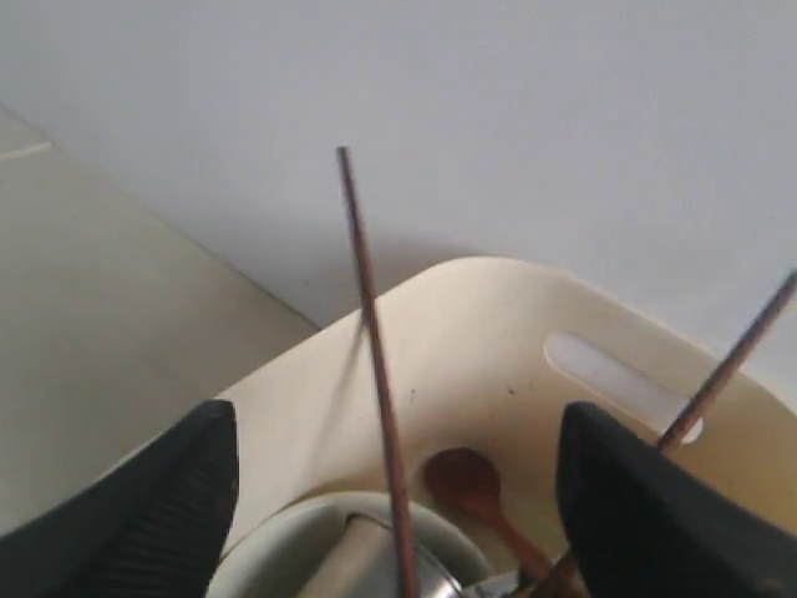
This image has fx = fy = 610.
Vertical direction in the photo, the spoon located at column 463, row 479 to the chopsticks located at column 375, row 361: up.
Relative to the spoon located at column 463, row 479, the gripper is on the left.
